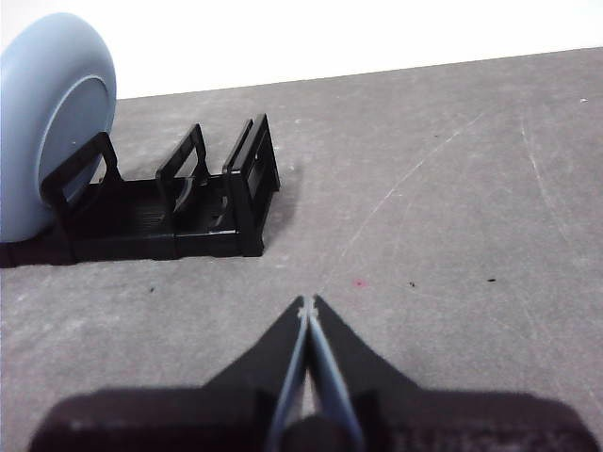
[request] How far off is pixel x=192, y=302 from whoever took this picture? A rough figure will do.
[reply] About 12 in from the camera.
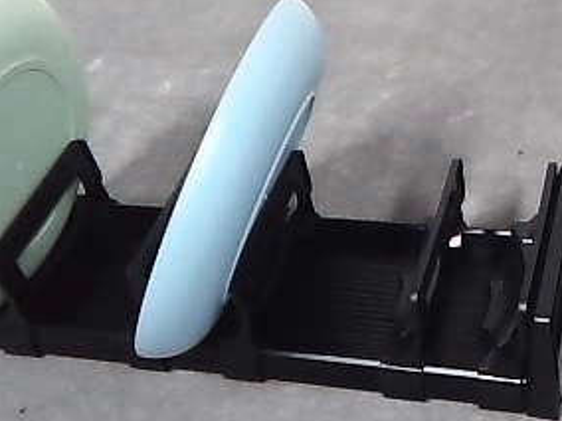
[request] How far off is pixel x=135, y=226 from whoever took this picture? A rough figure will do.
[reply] About 24 in from the camera.
